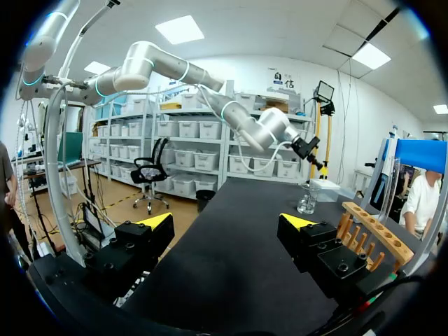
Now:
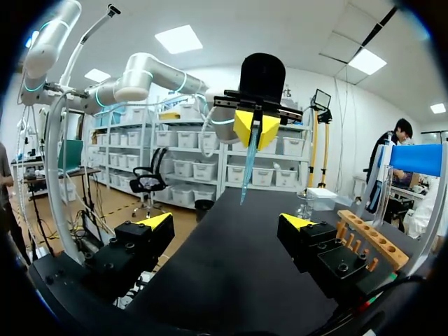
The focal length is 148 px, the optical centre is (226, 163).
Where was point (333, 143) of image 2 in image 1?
[335, 135]
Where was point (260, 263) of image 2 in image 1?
[264, 255]
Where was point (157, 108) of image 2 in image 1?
[158, 99]
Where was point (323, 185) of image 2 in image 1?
[325, 177]
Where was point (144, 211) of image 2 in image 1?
[145, 202]
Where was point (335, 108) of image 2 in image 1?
[338, 101]
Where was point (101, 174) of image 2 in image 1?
[102, 166]
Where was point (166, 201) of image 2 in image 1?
[167, 191]
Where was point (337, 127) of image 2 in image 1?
[339, 120]
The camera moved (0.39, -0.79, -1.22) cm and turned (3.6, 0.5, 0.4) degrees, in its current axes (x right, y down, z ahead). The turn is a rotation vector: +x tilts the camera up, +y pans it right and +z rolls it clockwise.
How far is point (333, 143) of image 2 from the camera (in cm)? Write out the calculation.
Same point in image 1: (335, 135)
Lens distortion: too large to triangulate
Estimated depth ≈ 206.1 cm
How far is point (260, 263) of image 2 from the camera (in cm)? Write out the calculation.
Same point in image 1: (264, 255)
Lens distortion: too large to triangulate
Estimated depth ≈ 22.8 cm
